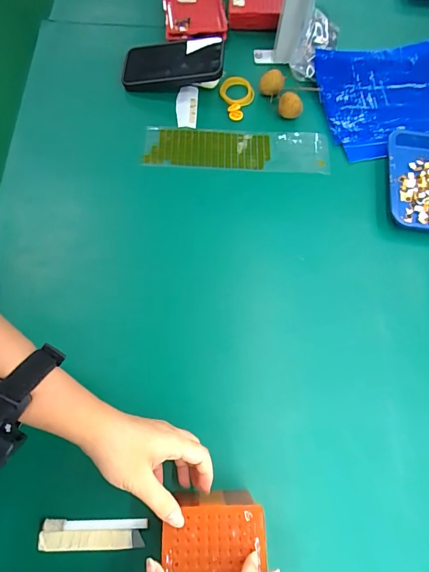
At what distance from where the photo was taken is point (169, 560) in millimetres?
295

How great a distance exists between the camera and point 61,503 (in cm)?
35.9

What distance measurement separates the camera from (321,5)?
0.61 metres

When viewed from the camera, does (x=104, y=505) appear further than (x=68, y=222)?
No

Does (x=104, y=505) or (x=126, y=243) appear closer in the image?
(x=104, y=505)

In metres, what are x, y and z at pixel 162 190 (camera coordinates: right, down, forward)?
(-0.078, -0.142, 0.529)

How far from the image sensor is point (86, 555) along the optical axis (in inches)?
13.71

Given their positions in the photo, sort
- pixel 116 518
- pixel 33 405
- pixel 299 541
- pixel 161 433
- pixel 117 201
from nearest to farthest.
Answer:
pixel 33 405
pixel 161 433
pixel 116 518
pixel 299 541
pixel 117 201

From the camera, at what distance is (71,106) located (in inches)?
24.36

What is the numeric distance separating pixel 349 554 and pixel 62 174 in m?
0.64

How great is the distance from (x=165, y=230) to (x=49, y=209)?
171mm

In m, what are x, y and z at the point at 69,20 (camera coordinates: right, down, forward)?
(-0.244, -0.448, 0.607)

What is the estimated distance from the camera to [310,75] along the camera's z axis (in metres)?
0.57

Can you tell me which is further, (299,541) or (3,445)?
(299,541)

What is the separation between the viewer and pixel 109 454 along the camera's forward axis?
29.0 cm

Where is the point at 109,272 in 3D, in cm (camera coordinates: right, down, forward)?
(-14.9, -1.9, 50.4)

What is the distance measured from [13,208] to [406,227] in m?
0.55

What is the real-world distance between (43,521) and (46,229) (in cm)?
35.9

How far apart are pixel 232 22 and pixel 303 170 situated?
0.30 metres

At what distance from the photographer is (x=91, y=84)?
609 mm

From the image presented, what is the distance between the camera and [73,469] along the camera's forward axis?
14.31 inches

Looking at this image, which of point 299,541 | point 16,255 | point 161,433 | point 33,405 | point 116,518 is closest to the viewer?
point 33,405

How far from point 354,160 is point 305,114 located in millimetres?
108
